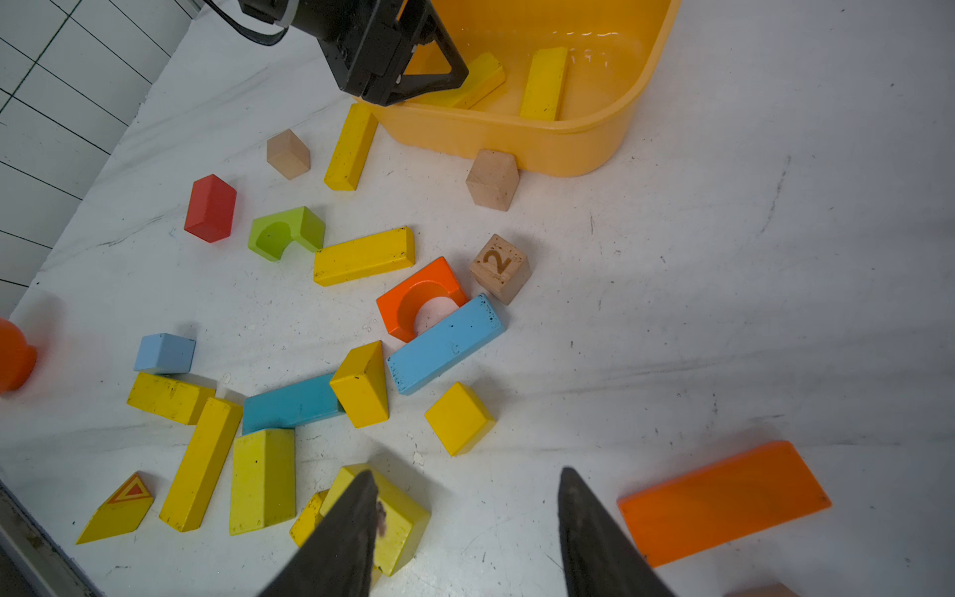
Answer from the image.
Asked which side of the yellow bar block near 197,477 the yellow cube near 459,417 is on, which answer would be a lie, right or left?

left

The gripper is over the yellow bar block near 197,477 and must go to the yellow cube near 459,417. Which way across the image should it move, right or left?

right

